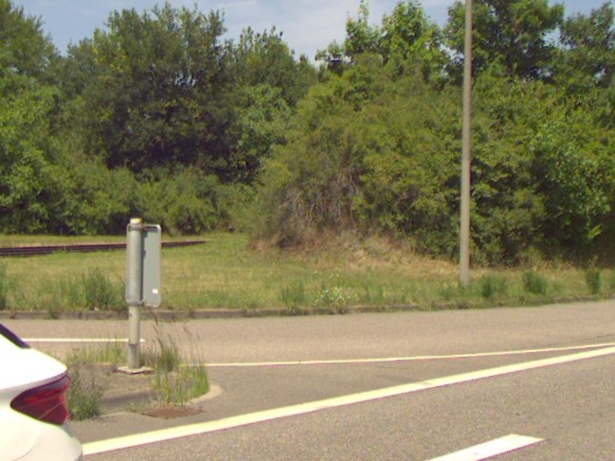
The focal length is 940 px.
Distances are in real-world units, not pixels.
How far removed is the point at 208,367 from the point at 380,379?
70.7 inches

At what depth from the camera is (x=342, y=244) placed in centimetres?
2772

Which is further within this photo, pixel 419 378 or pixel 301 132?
pixel 301 132

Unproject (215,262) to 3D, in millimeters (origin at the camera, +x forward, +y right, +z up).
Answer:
(27329, -2695, -913)

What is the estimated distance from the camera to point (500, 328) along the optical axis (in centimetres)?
1529

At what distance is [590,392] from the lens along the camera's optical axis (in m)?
9.22

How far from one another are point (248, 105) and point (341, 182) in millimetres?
33471

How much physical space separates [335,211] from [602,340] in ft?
51.5

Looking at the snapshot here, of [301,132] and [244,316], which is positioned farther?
[301,132]

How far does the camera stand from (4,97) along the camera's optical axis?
4768 centimetres

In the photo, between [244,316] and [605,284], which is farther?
[605,284]

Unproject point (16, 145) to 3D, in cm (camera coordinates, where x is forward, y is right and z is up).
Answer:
(4461, -1424, 402)

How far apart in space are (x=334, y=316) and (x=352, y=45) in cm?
2104

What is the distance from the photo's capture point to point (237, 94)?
202 feet

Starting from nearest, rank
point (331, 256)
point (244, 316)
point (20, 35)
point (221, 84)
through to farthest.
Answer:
point (244, 316)
point (331, 256)
point (20, 35)
point (221, 84)

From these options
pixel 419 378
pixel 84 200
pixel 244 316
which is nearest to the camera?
pixel 419 378

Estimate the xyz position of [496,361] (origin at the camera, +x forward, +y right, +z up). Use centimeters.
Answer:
(1127, 209, -143)

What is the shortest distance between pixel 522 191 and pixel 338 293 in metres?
12.2

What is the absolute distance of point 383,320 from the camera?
15969 millimetres

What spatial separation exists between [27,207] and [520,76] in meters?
22.0

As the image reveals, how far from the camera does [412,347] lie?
12.4m

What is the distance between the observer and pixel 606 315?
684 inches

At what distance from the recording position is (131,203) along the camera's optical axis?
45888mm
